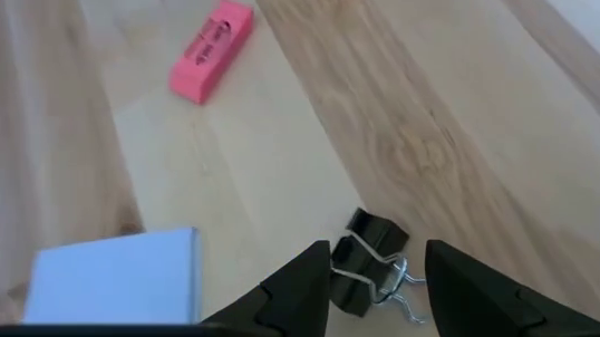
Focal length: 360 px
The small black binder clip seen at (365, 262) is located 1.0 centimeters from the end effector's fingertips.
